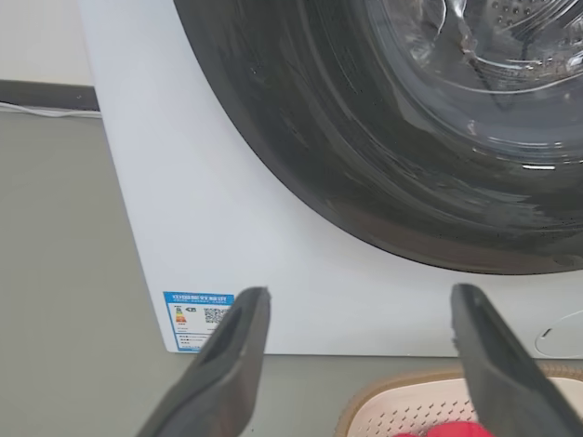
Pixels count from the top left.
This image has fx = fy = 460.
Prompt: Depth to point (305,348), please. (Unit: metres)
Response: 0.541

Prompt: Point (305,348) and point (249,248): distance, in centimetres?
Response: 18.2

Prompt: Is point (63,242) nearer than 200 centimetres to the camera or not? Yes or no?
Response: yes

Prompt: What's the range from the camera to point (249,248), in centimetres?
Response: 42.3

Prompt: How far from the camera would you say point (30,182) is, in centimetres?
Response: 79.3

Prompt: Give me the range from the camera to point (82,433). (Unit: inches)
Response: 19.8

